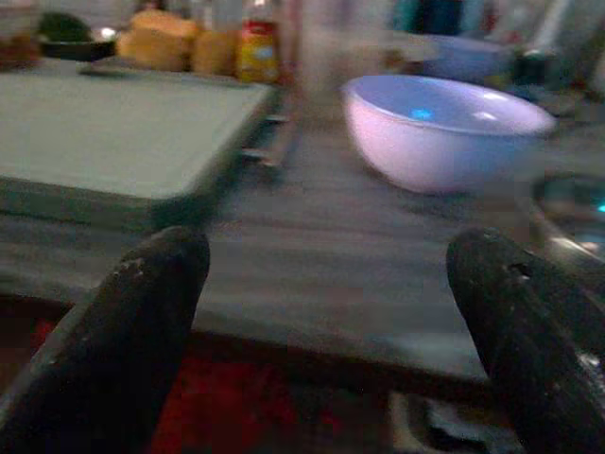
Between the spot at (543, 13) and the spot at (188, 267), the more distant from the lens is the spot at (543, 13).
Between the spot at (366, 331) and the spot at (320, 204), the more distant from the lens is the spot at (320, 204).
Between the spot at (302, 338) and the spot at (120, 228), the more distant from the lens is the spot at (120, 228).
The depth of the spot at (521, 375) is 0.067 m.
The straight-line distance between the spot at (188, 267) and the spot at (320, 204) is 0.179 m.
